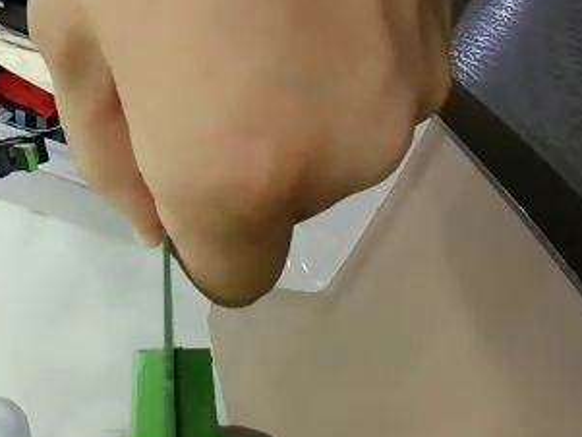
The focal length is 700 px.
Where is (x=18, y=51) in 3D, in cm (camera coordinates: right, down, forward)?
(-69.8, -43.7, 167.0)

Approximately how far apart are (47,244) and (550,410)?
1619mm

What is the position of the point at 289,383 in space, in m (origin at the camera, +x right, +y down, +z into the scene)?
(0.001, 0.153, 0.638)

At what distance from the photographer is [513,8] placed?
0.332 meters

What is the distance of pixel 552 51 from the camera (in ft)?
0.985

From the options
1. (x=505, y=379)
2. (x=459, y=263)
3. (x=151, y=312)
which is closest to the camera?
(x=505, y=379)

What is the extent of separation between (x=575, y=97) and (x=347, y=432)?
0.337 m

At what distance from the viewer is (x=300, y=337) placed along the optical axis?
25.51 inches

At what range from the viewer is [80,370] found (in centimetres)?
193.6

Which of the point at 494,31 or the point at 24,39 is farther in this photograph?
the point at 24,39

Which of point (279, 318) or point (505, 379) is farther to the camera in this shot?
point (279, 318)

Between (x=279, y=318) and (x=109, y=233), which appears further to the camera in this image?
(x=109, y=233)

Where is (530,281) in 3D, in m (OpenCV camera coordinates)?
(0.147, 0.038, 0.409)

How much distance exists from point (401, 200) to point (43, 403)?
171.0 cm

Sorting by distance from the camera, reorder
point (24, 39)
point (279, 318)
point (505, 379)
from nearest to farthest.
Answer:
point (505, 379)
point (279, 318)
point (24, 39)

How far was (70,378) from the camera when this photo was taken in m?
1.939

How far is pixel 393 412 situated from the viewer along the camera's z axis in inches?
19.05

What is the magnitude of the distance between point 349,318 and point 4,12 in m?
1.453

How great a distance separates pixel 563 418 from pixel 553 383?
2.3cm

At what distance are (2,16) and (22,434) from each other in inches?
48.24

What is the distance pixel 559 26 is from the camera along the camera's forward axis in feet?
0.982

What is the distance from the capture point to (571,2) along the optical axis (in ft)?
0.968

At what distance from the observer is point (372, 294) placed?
1.856 feet
